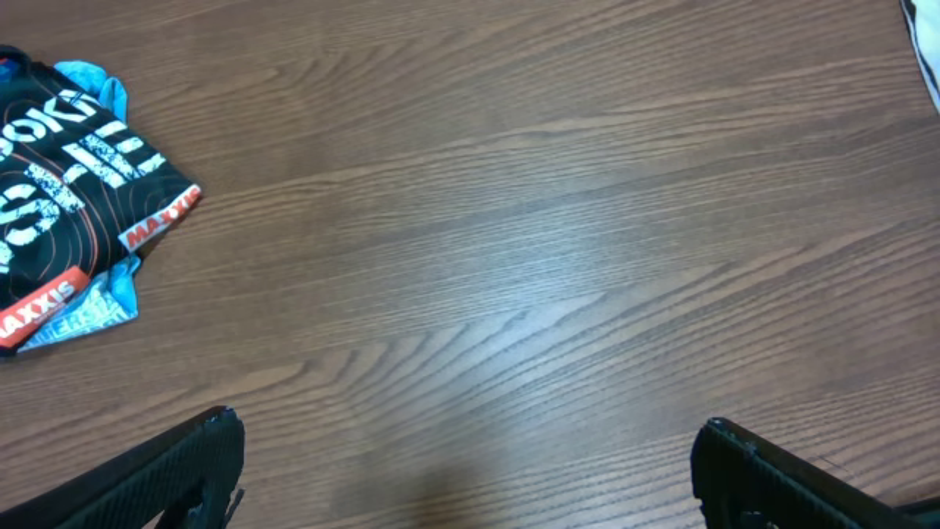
fingertips → the orange label at (31, 310):
15.7 inches
